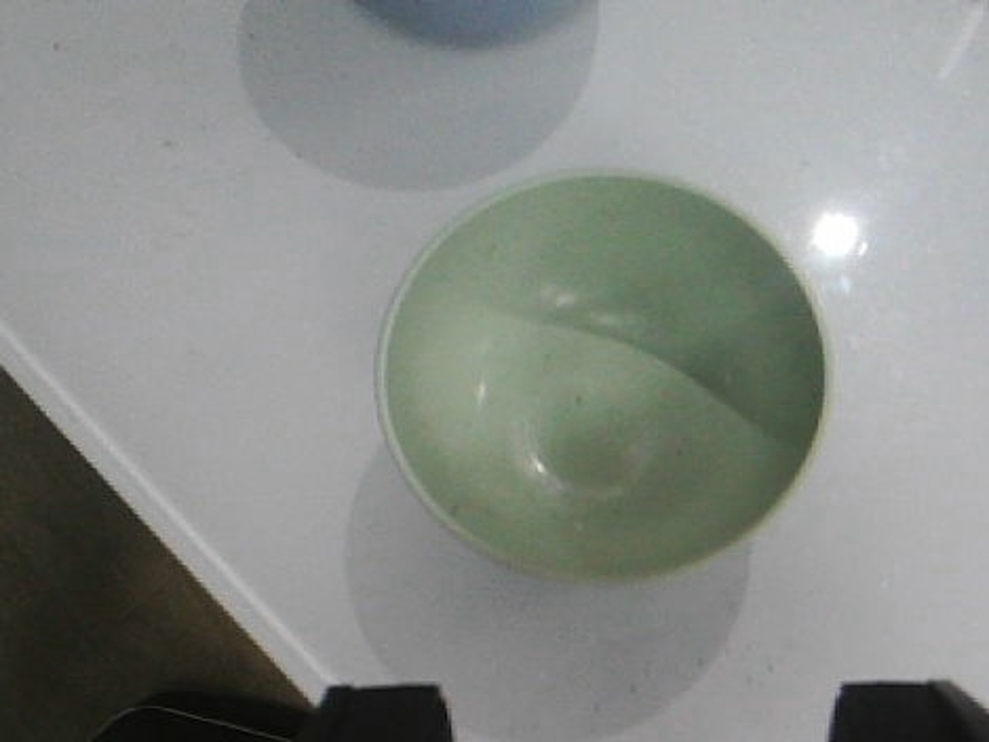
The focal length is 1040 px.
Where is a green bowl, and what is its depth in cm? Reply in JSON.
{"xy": [604, 369], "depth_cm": 35.4}
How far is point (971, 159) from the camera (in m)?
0.398
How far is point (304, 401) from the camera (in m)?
0.366
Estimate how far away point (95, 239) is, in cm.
38.2
